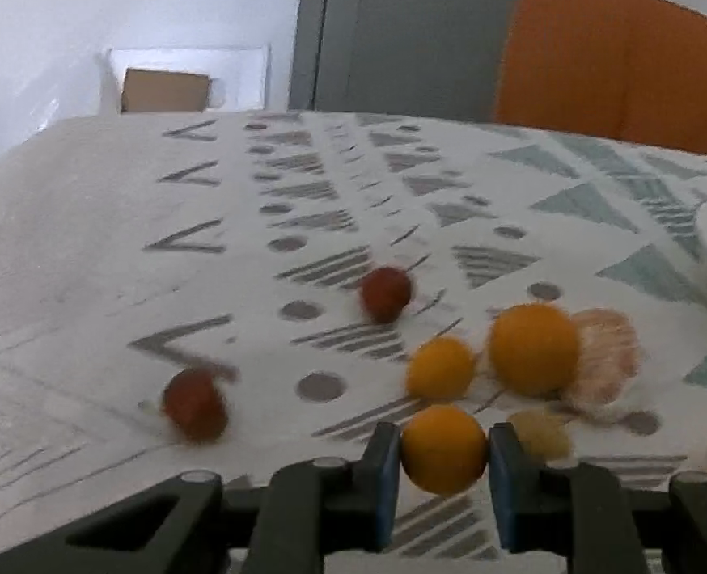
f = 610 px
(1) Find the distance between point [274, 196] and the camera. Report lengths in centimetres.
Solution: 35.8 cm
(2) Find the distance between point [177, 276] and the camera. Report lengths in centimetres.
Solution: 27.8 cm
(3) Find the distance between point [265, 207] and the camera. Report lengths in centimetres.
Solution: 34.3 cm
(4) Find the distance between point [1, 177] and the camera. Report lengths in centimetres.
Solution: 36.2 cm
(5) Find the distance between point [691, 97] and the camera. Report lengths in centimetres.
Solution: 78.1 cm
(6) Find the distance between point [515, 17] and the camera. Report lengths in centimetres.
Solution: 69.3 cm
